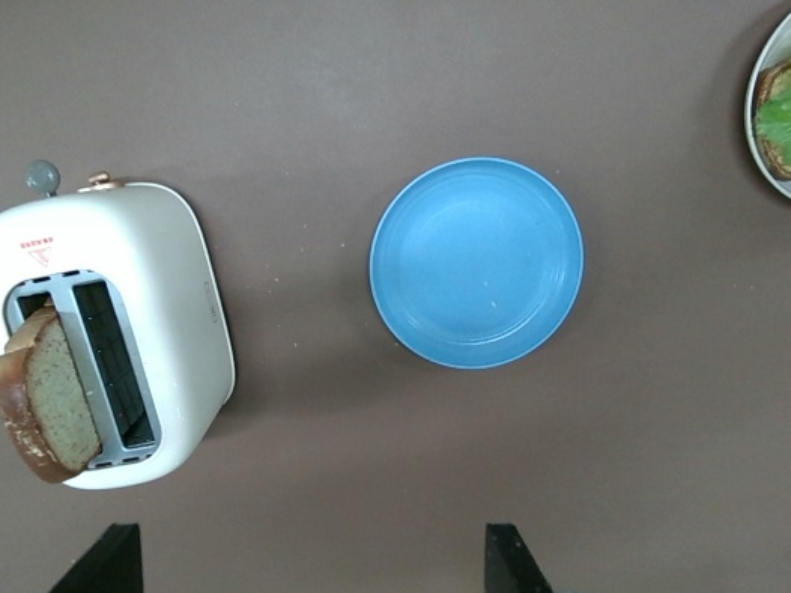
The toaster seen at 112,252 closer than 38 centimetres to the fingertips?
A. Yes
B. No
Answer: A.
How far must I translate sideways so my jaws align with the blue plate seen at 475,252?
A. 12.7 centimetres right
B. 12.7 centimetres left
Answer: A.
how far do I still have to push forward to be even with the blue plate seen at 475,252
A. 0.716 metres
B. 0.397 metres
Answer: B.
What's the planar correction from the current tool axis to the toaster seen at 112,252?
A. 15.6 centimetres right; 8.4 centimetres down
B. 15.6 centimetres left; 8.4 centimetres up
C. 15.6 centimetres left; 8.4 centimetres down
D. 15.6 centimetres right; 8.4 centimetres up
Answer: B.
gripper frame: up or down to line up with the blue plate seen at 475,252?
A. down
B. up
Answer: B.
